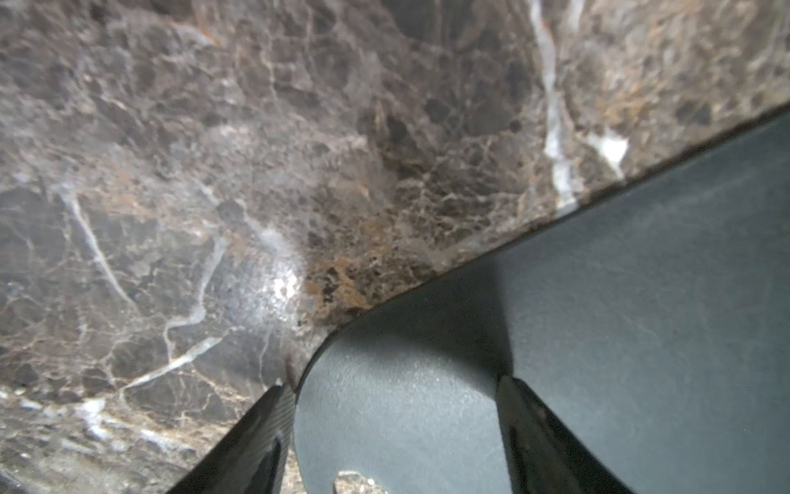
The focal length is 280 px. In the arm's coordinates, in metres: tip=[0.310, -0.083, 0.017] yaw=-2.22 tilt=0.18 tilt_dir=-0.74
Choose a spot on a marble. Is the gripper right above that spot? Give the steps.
Marble: at (259, 161)
Where the gripper would land: (390, 388)
Offset right in the image ≈ -0.036 m
Offset up in the image ≈ 0.073 m
Image right, in the arm's axes = (cos(yaw), sin(yaw)) = (cos(-2.22), sin(-2.22)) = (-0.605, -0.797)
Image up, in the arm's axes = (-sin(yaw), cos(yaw)) = (0.797, -0.605)
Move = offset right × image right + offset up × image up = -0.036 × (-0.605, -0.797) + 0.073 × (0.797, -0.605) = (0.080, -0.015) m
Goal = tip + move = (0.310, -0.083) + (0.080, -0.015) = (0.390, -0.098) m
Distance to move = √(0.080² + (-0.015)²) = 0.081 m
Lined up (within 0.02 m)? 0.081 ≥ 0.02, so no
